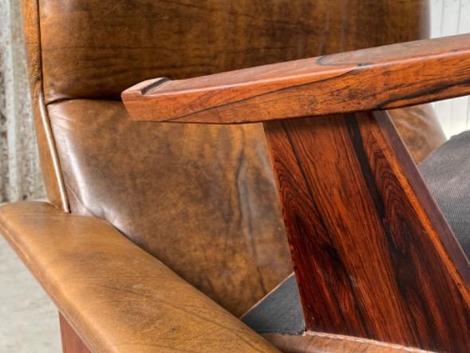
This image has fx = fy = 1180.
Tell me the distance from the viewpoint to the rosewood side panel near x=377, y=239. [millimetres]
~1066 millimetres
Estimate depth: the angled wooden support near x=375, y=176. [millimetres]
~1029 millimetres
